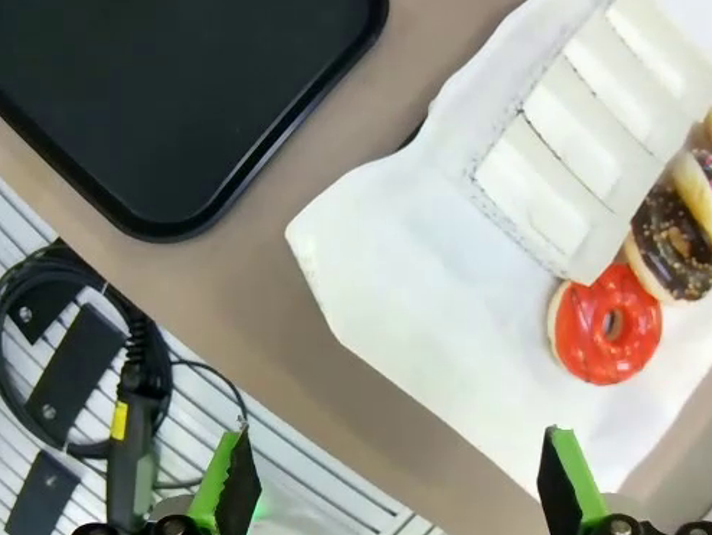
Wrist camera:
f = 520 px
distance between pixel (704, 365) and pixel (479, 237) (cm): 22
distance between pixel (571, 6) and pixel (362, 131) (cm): 18
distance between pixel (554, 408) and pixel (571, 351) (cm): 6
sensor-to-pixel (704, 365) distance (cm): 35
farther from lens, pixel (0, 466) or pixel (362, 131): pixel (0, 466)
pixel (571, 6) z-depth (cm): 32
